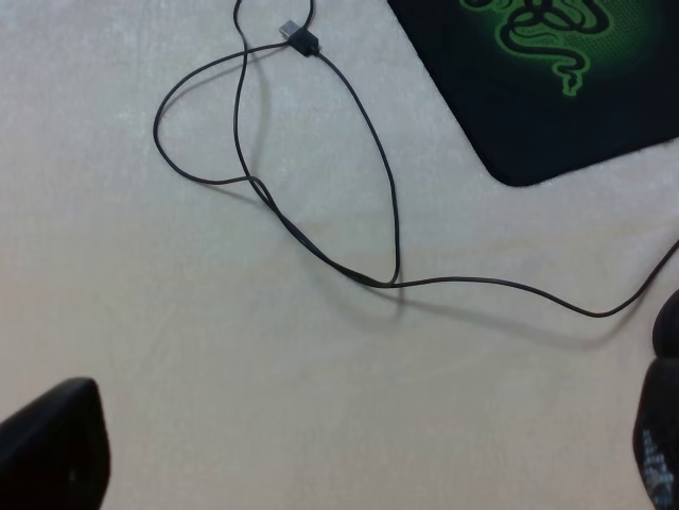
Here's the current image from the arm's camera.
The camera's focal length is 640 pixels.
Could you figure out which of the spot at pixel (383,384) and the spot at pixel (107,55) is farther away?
spot at pixel (107,55)
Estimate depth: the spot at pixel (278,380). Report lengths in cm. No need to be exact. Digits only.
35
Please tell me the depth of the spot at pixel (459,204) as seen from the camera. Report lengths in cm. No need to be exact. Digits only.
40
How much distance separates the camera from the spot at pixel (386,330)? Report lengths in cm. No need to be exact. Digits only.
36
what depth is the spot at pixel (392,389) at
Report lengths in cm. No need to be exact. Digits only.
34
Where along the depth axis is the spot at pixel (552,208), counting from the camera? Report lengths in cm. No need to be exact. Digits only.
40
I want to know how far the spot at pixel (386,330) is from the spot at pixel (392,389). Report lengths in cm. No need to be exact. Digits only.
3
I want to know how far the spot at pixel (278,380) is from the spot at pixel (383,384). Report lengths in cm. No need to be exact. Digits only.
6
